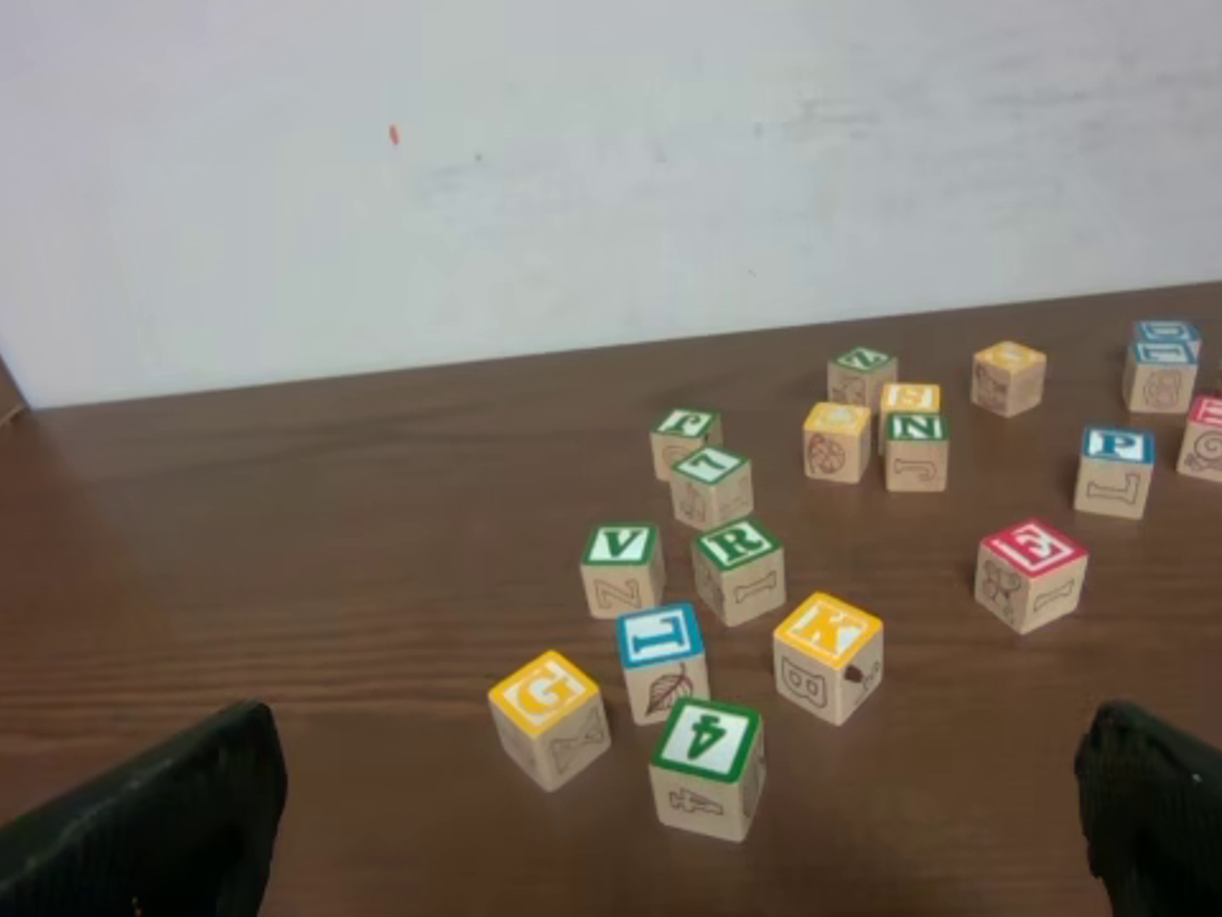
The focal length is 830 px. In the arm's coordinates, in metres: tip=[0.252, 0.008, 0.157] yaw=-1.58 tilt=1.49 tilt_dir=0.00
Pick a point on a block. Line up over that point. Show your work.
Block: pixel (546, 699)
Spot straight below the gripper: below the image
Offset right in the image: about -0.057 m
Offset up in the image: about 0.139 m
Image right, in the arm's axes = (cos(yaw), sin(yaw)) = (cos(-1.58), sin(-1.58)) = (-0.009, -1.000)
Image up, in the arm's axes = (-sin(yaw), cos(yaw)) = (1.000, -0.009)
Move = offset right * image right + offset up * image up = -0.057 * (-0.009, -1.000) + 0.139 * (1.000, -0.009) = (0.140, 0.056) m
New position = tip + move = (0.252, 0.008) + (0.140, 0.056) = (0.392, 0.064) m
Distance to move = sqrt(0.140^2 + 0.056^2) = 0.151 m
Lined up before the move (within 0.02 m)? 0.151 >= 0.02, so no
